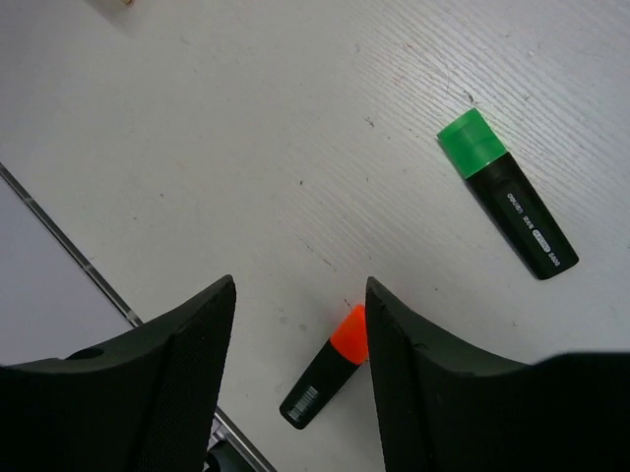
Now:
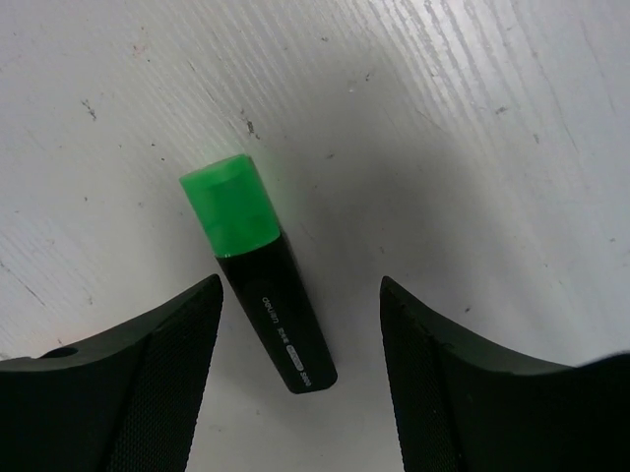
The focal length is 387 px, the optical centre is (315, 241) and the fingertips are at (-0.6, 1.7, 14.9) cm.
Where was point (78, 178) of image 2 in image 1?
[362, 167]
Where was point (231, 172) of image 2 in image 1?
[466, 120]
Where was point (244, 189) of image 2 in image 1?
[478, 126]
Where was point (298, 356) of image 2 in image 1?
[544, 238]
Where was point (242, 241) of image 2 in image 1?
[481, 161]
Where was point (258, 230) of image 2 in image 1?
[492, 149]
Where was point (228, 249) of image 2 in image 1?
[472, 169]
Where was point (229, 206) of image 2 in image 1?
[470, 139]
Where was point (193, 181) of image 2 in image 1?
[444, 133]
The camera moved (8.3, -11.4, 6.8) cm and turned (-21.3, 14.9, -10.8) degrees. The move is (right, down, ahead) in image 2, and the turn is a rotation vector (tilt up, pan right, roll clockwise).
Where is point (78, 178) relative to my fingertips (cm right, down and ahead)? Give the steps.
In image 1: (362, 167)
Lens distortion: small
Corrected for the turn = (362, 167) rotated by (21.3, -14.9, 10.8) degrees = (290, 1)
Parallax in x = 290 - 78 = 212 px
Pixels from centre = 290 - 315 = -25 px
Depth = (focal length * move right - pixels from centre * move ahead) / parallax = (387 * 8.3 - (-25) * 6.8) / 212 = (3212.1 - (-170)) / 212 = 3382.1 / 212 = 16.0 cm
Right of the camera ≈ -10.0 cm
Down from the camera ≈ -2.6 cm
From the fingertips = (right, down, depth) - fingertips = (-10.0, -2.6, 16.0) - (-0.6, 1.7, 14.9) = (-9.4, -4.3, 1.1) cm
Between the fingers? no
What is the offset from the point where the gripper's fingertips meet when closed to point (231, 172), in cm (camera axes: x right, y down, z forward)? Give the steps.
In image 1: (466, 120)
Lens distortion: small
Corrected for the turn = (466, 120) rotated by (21.3, -14.9, 10.8) degrees = (412, -22)
Parallax in y = -22 - 172 = -194 px
Pixels from centre = -22 - 241 = -263 px
Depth = (focal length * move down - pixels from centre * move ahead) / parallax = (387 * (-11.4) - (-263) * 6.8) / (-194) = (-4411.8 - (-1788.4)) / (-194) = -2623.4 / (-194) = 13.5 cm
Right of the camera = (x - centre x) * depth / focal length = (231 - 315) * 13.5 / 387 = -2.9 cm
Down from the camera = (y - centre y) * depth / focal length = (172 - 241) * 13.5 / 387 = -2.4 cm
From the fingertips = (right, down, depth) - fingertips = (-2.9, -2.4, 13.5) - (-0.6, 1.7, 14.9) = (-2.3, -4.1, -1.4) cm
Between the fingers? no
